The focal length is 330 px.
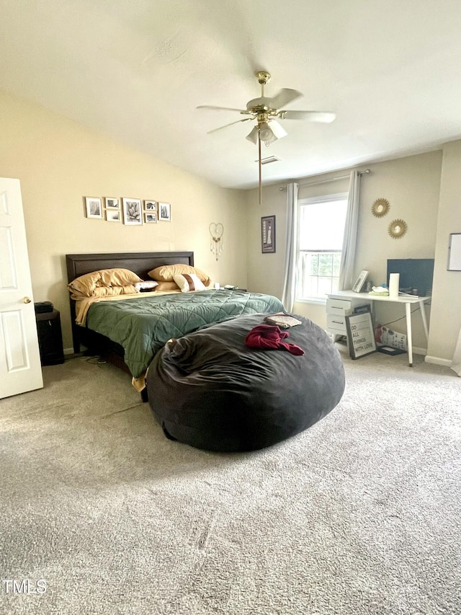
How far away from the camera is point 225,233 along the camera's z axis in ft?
20.1

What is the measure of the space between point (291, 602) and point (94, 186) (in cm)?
472

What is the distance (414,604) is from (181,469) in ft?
4.27

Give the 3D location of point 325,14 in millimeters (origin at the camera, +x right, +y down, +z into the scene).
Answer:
(608, -1882, 2133)

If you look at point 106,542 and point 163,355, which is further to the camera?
point 163,355

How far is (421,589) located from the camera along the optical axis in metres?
1.32

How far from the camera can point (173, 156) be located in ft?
16.1

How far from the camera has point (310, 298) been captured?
5555 mm

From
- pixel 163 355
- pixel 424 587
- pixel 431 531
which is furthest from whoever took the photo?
pixel 163 355

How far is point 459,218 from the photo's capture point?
3600 millimetres

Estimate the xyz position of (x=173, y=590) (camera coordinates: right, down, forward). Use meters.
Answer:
(-0.23, 1.13, 1.33)

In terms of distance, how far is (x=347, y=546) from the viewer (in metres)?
1.51

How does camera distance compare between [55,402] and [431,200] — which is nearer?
[55,402]

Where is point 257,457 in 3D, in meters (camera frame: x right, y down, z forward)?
(0.18, 0.99, 2.19)

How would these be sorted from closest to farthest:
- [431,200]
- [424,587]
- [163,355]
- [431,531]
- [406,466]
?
1. [424,587]
2. [431,531]
3. [406,466]
4. [163,355]
5. [431,200]

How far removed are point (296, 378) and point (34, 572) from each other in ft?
5.69

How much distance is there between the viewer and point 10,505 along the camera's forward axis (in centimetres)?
179

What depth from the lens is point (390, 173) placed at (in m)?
4.30

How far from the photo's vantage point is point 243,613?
124 cm

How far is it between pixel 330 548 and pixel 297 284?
4.47 meters

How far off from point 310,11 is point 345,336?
11.8 ft

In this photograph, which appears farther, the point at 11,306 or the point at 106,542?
the point at 11,306

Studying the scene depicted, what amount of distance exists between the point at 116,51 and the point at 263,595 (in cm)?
376
